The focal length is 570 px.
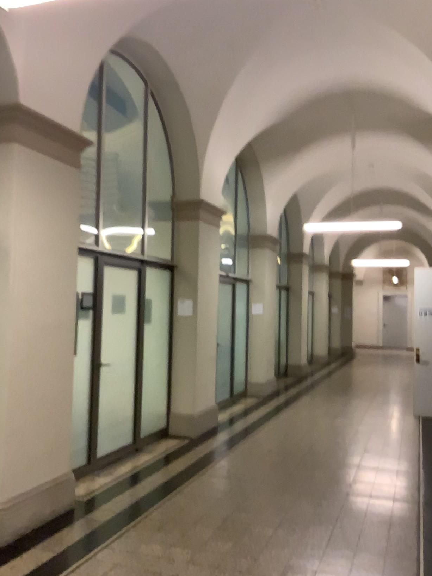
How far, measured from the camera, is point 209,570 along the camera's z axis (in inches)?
139

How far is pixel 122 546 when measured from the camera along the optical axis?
3.87 metres

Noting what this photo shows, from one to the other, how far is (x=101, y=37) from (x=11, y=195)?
164cm

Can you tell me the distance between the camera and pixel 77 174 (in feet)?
15.8

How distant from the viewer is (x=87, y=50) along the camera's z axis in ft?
15.1

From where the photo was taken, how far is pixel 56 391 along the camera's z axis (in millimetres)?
4475

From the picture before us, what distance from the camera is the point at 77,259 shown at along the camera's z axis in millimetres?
4787

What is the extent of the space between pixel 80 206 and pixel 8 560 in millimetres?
2713

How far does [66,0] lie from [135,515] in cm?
386

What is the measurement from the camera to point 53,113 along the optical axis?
4.43 m

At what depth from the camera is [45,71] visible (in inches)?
169

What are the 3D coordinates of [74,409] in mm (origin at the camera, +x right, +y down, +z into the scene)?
(-1197, 1031, 4842)

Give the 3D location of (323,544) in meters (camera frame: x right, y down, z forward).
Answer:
(0.74, 1.76, 3.92)

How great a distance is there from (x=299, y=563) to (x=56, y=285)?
2640mm

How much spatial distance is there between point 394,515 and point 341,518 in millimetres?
404

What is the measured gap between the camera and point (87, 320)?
4.90 metres

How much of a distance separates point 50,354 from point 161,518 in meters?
1.48

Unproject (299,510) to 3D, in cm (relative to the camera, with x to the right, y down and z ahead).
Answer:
(66, 176, 451)
